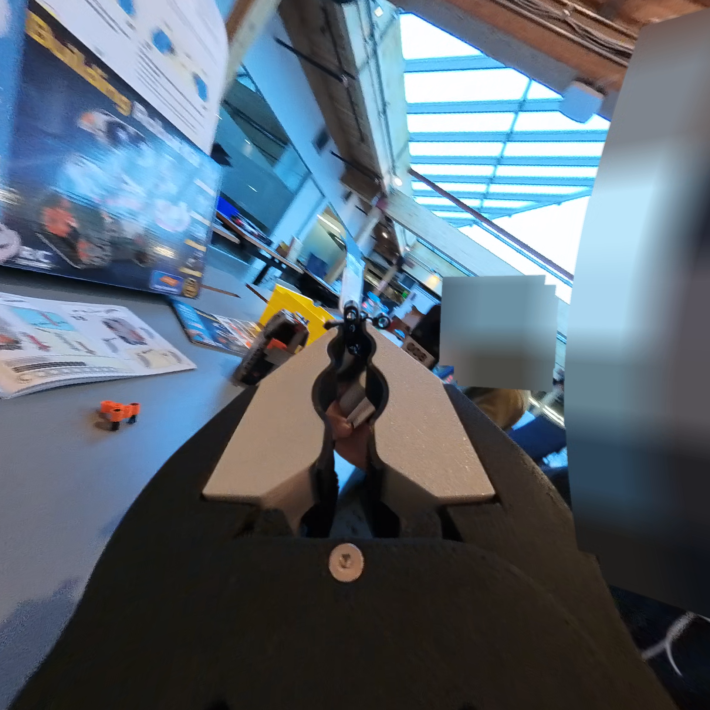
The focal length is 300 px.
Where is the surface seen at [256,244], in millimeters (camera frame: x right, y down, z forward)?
(-849, -958, 2577)

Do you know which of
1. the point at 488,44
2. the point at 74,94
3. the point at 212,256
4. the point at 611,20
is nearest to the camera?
the point at 74,94

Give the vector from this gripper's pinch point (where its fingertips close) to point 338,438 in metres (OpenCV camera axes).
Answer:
(-0.014, 0.088, 0.111)

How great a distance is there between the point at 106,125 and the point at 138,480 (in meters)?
0.37

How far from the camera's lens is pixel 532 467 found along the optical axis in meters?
0.07

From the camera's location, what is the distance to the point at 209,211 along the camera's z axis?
488 mm

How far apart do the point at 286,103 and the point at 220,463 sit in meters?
6.40

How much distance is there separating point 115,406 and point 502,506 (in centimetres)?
27.6

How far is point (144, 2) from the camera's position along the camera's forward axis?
382 mm

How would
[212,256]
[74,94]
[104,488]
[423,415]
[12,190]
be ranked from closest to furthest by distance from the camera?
[423,415] < [104,488] < [12,190] < [74,94] < [212,256]

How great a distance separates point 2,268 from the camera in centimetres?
30.2

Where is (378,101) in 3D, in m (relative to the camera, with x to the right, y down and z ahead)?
(0.350, -3.842, 4.509)

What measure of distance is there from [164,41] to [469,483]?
65.3 cm

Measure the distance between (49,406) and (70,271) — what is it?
0.19 m

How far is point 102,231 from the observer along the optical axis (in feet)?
1.11

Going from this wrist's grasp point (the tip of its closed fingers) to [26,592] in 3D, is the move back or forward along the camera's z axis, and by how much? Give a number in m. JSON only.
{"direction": "back", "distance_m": 0.020}

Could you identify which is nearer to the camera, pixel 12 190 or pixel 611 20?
pixel 12 190

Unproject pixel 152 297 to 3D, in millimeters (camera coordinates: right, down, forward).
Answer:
(-317, -90, 467)

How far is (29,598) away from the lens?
0.13 m

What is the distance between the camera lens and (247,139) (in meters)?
4.79

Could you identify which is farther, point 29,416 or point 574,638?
point 29,416

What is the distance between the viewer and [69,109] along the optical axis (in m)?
0.28

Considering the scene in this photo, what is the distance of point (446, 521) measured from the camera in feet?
0.20

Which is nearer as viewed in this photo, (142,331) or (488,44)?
(142,331)

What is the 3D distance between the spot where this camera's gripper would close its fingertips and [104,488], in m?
0.19

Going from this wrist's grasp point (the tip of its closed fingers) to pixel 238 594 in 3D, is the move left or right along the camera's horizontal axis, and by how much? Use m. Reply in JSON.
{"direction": "left", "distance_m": 0.018}

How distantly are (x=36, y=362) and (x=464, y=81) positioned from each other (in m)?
6.50
